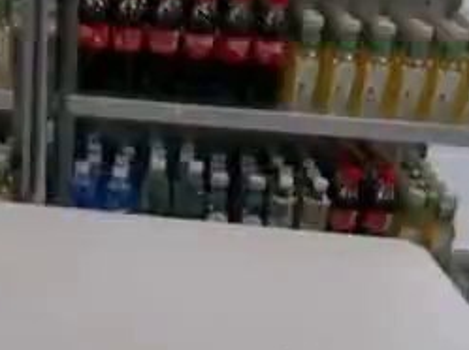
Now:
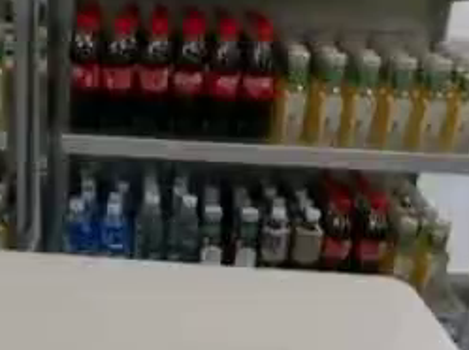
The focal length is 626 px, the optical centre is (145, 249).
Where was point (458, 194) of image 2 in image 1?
[467, 169]
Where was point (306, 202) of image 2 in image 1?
[313, 171]
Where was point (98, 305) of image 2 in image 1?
[106, 261]
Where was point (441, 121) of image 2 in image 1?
[455, 91]
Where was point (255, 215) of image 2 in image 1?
[262, 183]
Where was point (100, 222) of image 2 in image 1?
[106, 186]
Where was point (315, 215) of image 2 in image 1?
[323, 184]
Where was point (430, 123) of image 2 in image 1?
[443, 93]
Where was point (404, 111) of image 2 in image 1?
[417, 81]
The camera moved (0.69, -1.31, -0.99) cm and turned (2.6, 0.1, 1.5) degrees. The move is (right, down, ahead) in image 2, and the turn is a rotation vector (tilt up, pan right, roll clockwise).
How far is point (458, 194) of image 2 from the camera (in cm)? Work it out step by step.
In image 1: (467, 169)
Lens distortion: small
Corrected for the turn = (467, 169) rotated by (-2.6, -0.1, -1.5) degrees = (462, 189)
Disparity in y = 189 - 194 = -5 px, too small to triangulate
Estimated depth ≈ 184.0 cm
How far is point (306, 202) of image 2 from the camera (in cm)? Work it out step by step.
In image 1: (313, 171)
Lens distortion: small
Corrected for the turn = (313, 171) rotated by (-2.6, -0.1, -1.5) degrees = (309, 195)
Disparity in y = 195 - 202 = -7 px, too small to triangulate
Estimated depth ≈ 141.3 cm
